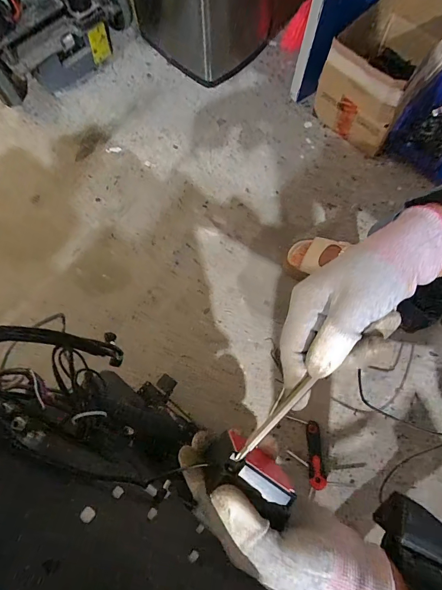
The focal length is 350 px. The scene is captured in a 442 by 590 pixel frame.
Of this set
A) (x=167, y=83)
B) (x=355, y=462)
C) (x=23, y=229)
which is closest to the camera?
(x=355, y=462)

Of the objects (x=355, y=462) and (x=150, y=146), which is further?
(x=150, y=146)

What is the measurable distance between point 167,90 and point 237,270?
1.881 ft

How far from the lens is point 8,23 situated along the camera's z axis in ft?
2.733

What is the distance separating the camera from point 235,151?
939 mm

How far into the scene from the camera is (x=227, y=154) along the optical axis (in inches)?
36.68

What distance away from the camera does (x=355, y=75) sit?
2.479 ft

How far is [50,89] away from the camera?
98.1 centimetres

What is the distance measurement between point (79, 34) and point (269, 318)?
33.82 inches

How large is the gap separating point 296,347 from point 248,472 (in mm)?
87

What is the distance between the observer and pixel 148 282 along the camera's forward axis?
829 mm

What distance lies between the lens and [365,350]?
220mm

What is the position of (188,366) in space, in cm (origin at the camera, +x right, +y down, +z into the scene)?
(-7.3, 16.0, 75.5)

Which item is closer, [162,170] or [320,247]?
[320,247]

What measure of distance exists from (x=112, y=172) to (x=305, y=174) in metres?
0.494

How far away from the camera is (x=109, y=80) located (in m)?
1.005

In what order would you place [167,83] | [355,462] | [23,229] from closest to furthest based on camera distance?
[355,462] → [23,229] → [167,83]

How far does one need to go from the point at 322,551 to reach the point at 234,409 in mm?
530

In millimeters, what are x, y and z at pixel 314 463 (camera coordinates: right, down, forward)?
(184, 332, 657)

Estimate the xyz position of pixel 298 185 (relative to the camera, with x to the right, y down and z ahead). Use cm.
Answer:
(19.4, -27.2, 89.2)

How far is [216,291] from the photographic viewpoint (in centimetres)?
81.0

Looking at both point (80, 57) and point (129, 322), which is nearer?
point (129, 322)

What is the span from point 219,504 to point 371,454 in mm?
609
